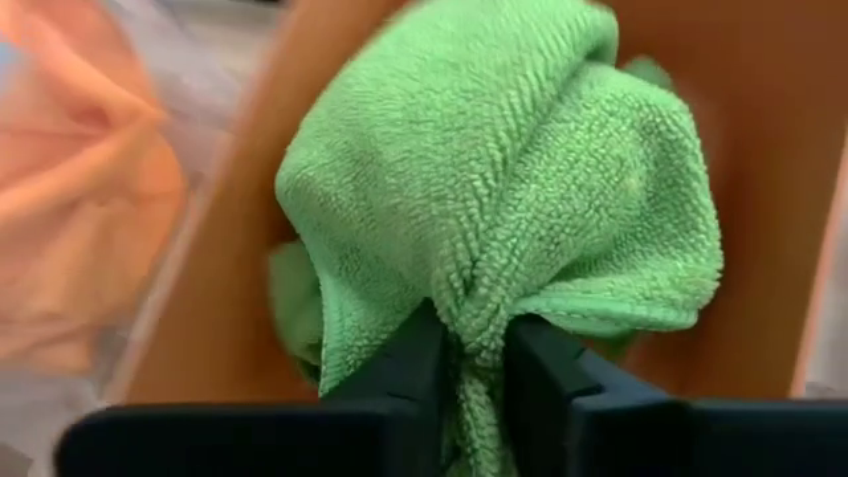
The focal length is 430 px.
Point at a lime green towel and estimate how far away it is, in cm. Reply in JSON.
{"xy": [504, 199], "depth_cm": 8.9}
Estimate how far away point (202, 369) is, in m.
0.14
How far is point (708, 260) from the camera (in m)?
0.10
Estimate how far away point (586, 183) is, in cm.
9.1
